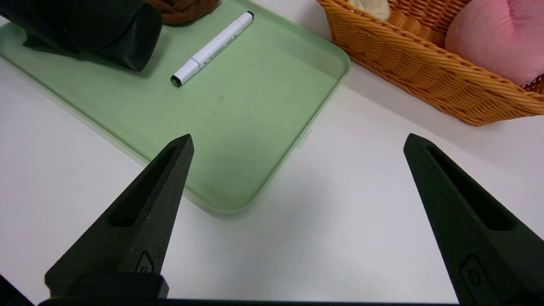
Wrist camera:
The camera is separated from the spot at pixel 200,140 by three hundred two millimetres.
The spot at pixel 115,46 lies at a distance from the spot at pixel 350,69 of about two hundred eighty-seven millimetres.
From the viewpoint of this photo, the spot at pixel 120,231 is seventy millimetres away.
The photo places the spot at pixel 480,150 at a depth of three hundred thirty-three millimetres.
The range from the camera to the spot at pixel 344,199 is two hundred eighty-nine millimetres.
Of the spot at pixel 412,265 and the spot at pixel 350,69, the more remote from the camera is the spot at pixel 350,69.
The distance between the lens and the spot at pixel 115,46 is three hundred four millimetres.
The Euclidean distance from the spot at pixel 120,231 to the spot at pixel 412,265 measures two hundred seventy-five millimetres.
